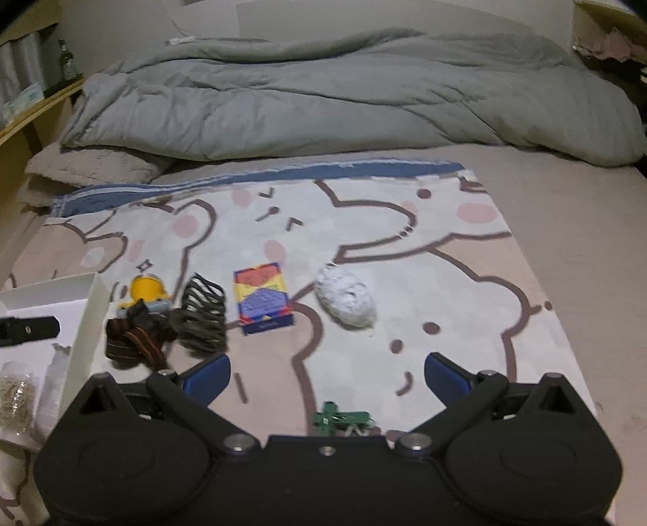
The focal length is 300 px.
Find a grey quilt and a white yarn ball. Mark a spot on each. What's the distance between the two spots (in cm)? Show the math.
Grey quilt: at (212, 99), depth ≈ 59.0 cm
White yarn ball: at (340, 291), depth ≈ 31.3 cm
Difference across the image ≈ 53.4 cm
Depth difference = 59.0 - 31.3 = 27.7 cm
Distance = √(difference across the image² + depth difference²) = √(53.4² + 27.7²) = 60.2 cm
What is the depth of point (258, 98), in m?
0.594
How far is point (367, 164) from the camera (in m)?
0.538
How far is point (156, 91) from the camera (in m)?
0.554
